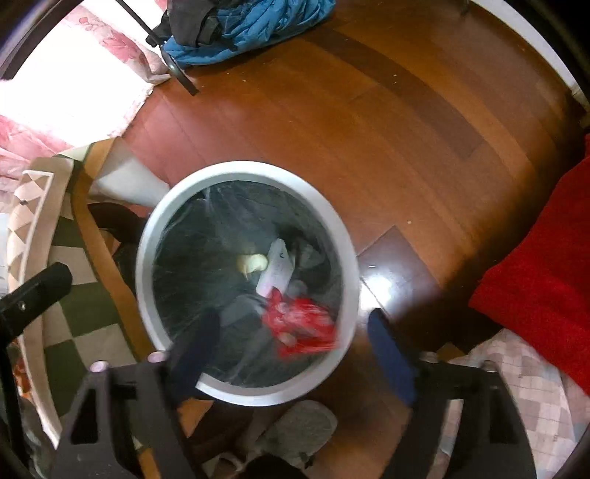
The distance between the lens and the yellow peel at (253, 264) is 15.7 in.
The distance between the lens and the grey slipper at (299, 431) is 14.4 in.
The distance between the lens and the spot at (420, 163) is 16.1 in.
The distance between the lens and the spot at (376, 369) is 15.9 in.
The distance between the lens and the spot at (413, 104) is 16.2 in.
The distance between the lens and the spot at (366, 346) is 16.3 in.
